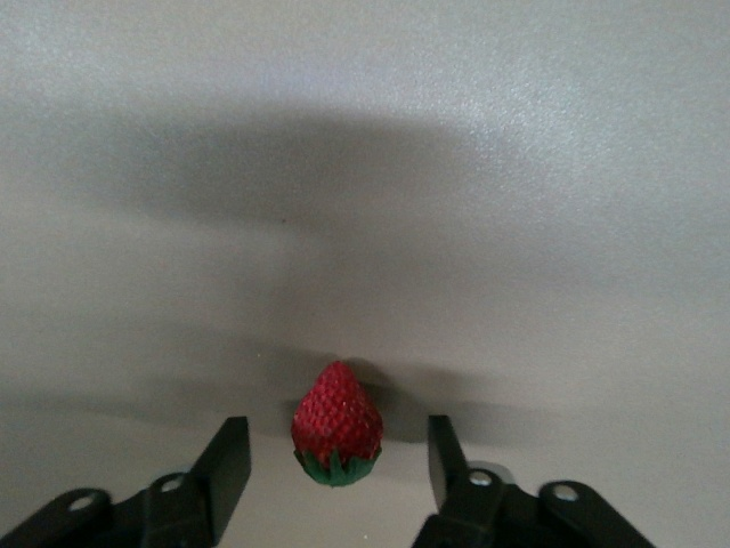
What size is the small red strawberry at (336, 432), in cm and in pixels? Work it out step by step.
True size: about 3.2 cm
Edges: (309, 390), (363, 475)
Apparent size = sqrt((363 - 309)^2 + (475 - 390)^2) = 101 px
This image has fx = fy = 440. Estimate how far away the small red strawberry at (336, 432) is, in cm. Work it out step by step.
Depth = focal length * true size / apparent size = 440 * 3.2 / 101 = 13.9 cm
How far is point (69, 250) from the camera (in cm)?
15.4
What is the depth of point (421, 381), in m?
0.161
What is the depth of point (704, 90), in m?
0.128
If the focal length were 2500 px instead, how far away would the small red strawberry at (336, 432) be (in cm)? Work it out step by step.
Depth = focal length * true size / apparent size = 2500 * 3.2 / 101 = 79.2 cm
